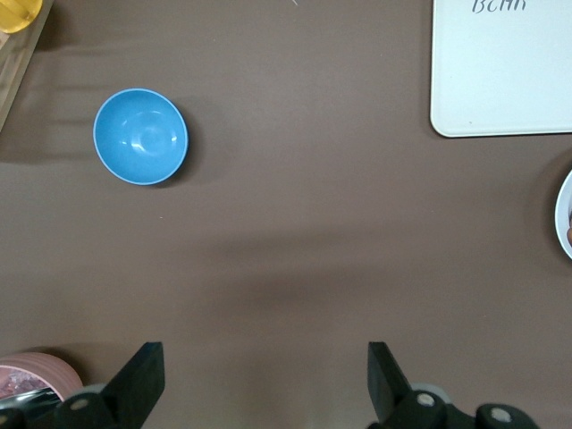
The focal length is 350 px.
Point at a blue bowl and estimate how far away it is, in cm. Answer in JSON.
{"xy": [139, 130], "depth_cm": 52.8}
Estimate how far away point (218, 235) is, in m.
0.568
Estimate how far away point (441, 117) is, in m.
0.534
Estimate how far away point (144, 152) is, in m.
0.534
